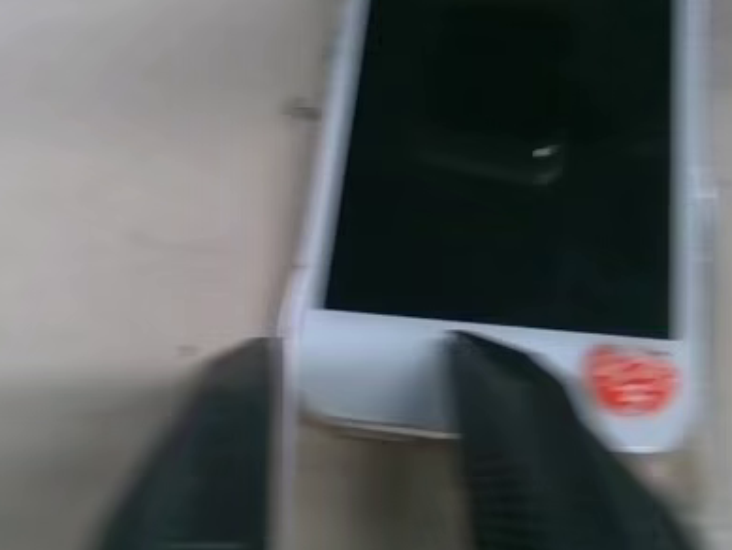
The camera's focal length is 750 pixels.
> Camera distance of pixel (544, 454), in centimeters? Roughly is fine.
Approx. 7 cm.
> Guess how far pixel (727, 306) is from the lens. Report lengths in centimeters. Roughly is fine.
Approx. 11 cm.
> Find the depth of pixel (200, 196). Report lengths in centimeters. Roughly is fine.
Approx. 13 cm.
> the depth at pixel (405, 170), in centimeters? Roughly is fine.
Approx. 11 cm.
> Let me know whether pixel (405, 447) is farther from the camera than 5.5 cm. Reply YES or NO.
YES.
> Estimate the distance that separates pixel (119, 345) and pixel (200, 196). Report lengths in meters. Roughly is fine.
Approx. 0.03 m.
